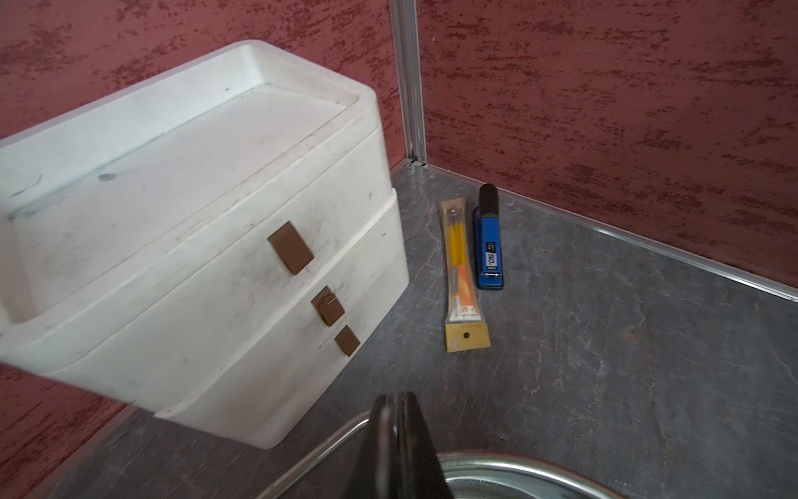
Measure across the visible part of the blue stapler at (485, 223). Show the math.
True size ≈ 15.2 cm
Edge pixels: (483, 184), (490, 289)
Size in pixels = sqrt((490 - 483)^2 + (289 - 184)^2) = 105 px
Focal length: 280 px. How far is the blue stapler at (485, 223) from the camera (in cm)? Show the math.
Distance = focal length * true size / size in pixels = 280 * 15.2 / 105 = 40.5 cm
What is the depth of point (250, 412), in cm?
25.1
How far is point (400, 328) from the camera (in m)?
0.376
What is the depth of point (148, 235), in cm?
17.8
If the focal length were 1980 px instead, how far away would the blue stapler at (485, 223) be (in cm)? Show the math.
Distance = focal length * true size / size in pixels = 1980 * 15.2 / 105 = 286.6 cm
